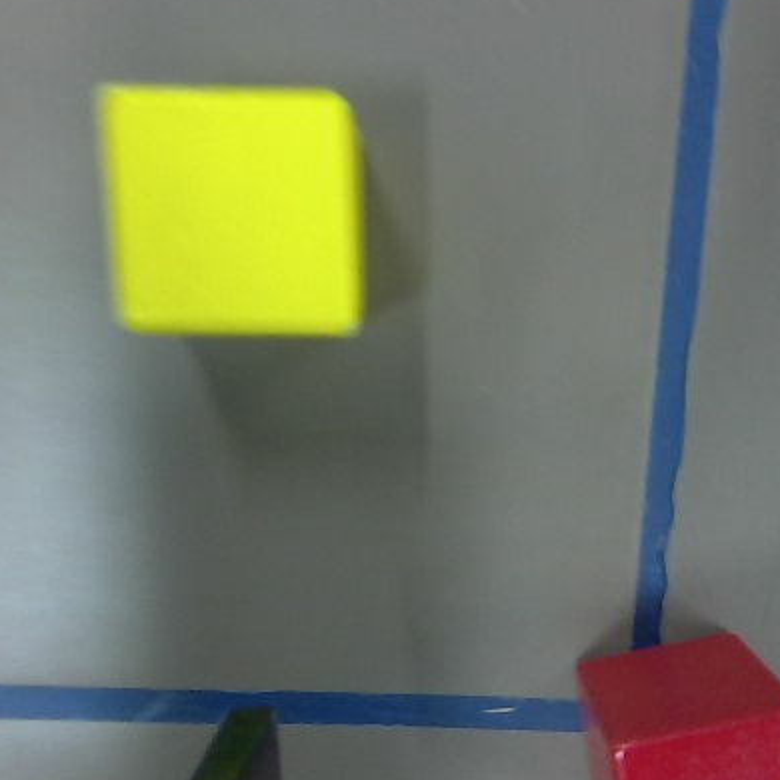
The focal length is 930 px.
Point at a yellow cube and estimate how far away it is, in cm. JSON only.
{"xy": [233, 185], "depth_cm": 19.4}
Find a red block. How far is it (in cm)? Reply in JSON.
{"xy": [697, 731], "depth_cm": 22.1}
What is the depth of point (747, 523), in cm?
26.6
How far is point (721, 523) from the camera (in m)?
0.265
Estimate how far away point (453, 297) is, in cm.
24.8
